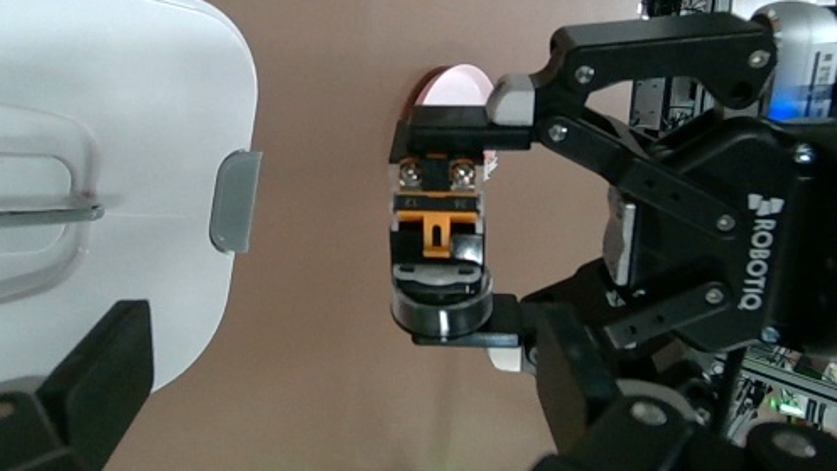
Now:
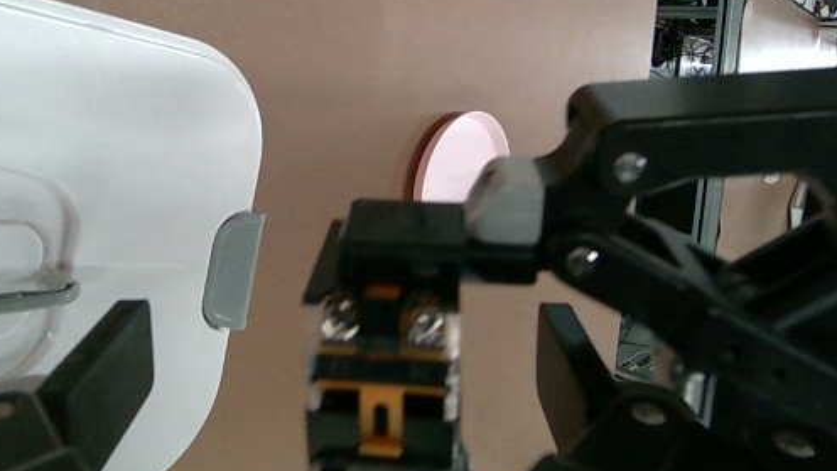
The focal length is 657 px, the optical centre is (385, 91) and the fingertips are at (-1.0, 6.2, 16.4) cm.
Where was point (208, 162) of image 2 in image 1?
[210, 106]
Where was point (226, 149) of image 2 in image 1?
[226, 95]
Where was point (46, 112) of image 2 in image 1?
[67, 61]
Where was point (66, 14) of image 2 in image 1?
out of view
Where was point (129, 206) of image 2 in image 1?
[142, 144]
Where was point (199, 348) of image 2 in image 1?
[209, 267]
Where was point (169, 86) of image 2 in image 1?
[173, 39]
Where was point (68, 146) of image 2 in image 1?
[87, 91]
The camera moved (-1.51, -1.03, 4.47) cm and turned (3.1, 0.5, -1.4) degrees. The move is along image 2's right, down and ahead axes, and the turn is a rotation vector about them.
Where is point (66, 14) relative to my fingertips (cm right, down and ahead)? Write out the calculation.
In image 1: out of view, so can't triangulate
Depth by eye ≈ 28.5 cm
Right of the camera = (x − centre x) × depth ÷ focal length = (66 − 385) × 28.5 ÷ 657 = -13.8 cm
Down from the camera = (y − centre y) × depth ÷ focal length = (14 − 91) × 28.5 ÷ 657 = -3.3 cm
From the fingertips = (right, down, depth) − fingertips = (-13.8, -3.3, 28.5) − (-1.0, 6.2, 16.4) = (-12.8, -9.5, 12.1) cm
Between the fingers? no
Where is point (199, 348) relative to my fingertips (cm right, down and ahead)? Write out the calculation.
In image 1: (209, 267)
Lens distortion: small
With the camera's turn undone = (209, 267) rotated by (-3.1, -0.5, 1.4) degrees = (195, 302)
Shift in y = 302 − 348 = -46 px
Pixels from centre = 302 − 91 = 211 px
Depth = (focal length × move down − pixels from centre × move ahead) ÷ shift = (657 × (-1.03) − 211 × 4.47) ÷ (-46) = (-676.71 − 943.17) ÷ (-46) = -1619.88 ÷ (-46) = 35.2 cm
Right of the camera = (x − centre x) × depth ÷ focal length = (199 − 385) × 35.2 ÷ 657 = -10.0 cm
Down from the camera = (y − centre y) × depth ÷ focal length = (348 − 91) × 35.2 ÷ 657 = 13.8 cm
From the fingertips = (right, down, depth) − fingertips = (-10.0, 13.8, 35.2) − (-1.0, 6.2, 16.4) = (-9.0, 7.6, 18.8) cm
Between the fingers? no
